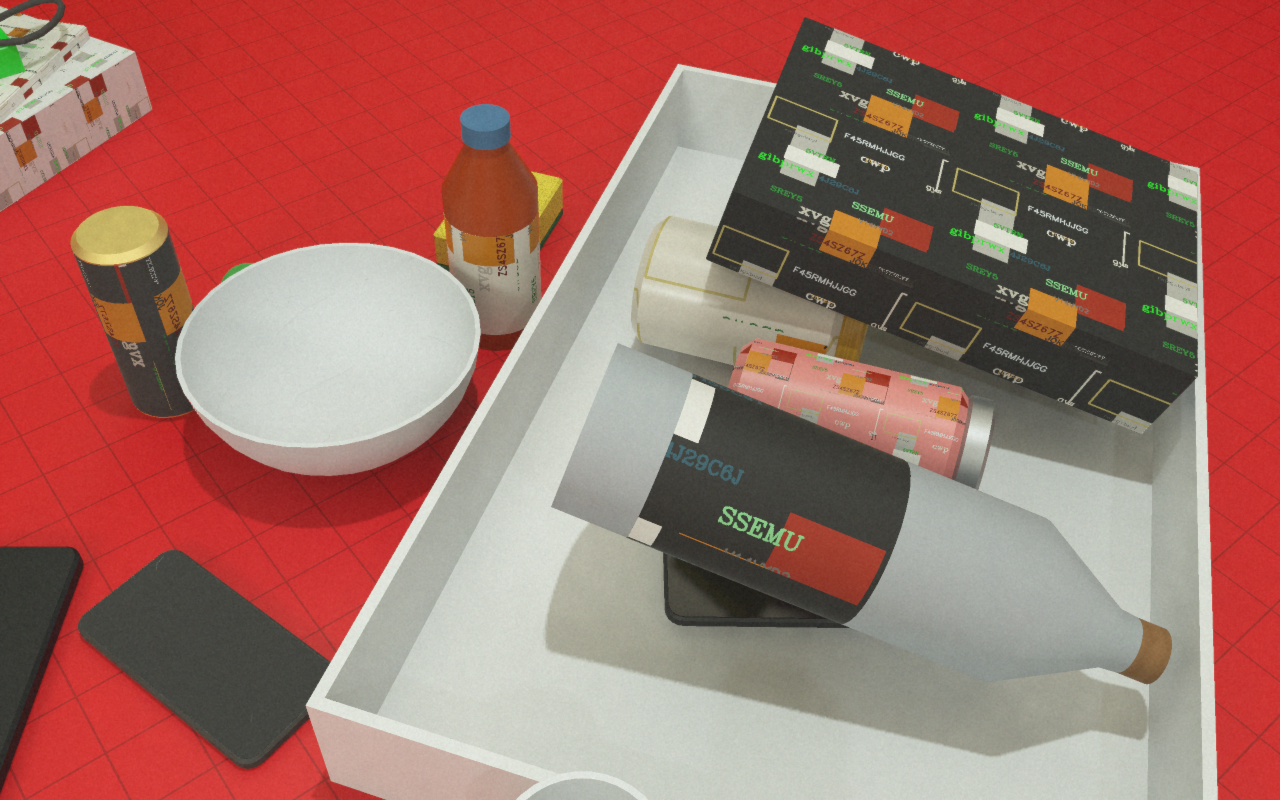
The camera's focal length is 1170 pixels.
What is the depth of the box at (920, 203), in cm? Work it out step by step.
Real size ≈ 28.5 cm
Endpoints: (754, 137), (1197, 314)
Apparent size = √((1197 − 754)² + (314 − 137)²) = 477 px
Depth = focal length × real size / apparent size = 1170 × 28.5 / 477 = 69.9 cm
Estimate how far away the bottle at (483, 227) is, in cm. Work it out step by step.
Real size ≈ 5.9 cm
Endpoints: (445, 229), (538, 225)
Apparent size = √((538 − 445)² + (229 − 225)²) = 93 px
Depth = focal length × real size / apparent size = 1170 × 5.9 / 93 = 74.2 cm
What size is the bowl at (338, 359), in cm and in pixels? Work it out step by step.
Real size ≈ 17.7 cm
Endpoints: (175, 359), (476, 359)
Apparent size = 476 − 175 = 301 px
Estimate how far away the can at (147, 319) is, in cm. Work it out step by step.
Real size ≈ 13.7 cm
Endpoints: (110, 208), (179, 415)
Apparent size = √((179 − 110)² + (415 − 208)²) = 218 px
Depth = focal length × real size / apparent size = 1170 × 13.7 / 218 = 73.5 cm
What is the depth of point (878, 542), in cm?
54.3
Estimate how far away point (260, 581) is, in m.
0.67
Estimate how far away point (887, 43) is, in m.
1.12
